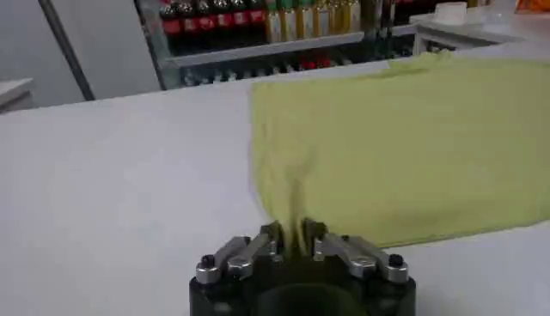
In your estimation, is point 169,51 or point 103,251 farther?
point 169,51

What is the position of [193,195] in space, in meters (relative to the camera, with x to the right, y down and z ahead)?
(-0.079, 0.032, 0.273)

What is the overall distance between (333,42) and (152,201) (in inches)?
48.03

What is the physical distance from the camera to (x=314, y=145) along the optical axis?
319mm

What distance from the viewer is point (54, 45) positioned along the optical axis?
1.673 m

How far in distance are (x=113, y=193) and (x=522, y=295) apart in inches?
13.27

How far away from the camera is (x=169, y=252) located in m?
0.219

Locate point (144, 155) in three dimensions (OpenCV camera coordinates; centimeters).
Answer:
(-15.9, -0.7, 34.4)

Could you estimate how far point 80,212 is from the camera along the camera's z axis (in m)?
0.271

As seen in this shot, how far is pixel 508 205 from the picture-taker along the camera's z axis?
216 millimetres

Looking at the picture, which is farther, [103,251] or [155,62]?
[155,62]

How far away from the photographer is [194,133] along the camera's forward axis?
1.236ft

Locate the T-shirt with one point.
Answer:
(404, 146)

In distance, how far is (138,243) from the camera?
230 mm

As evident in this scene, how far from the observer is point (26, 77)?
1.749 meters

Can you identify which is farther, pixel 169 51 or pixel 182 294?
pixel 169 51

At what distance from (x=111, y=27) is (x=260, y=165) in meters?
1.850

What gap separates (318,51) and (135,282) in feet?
4.308
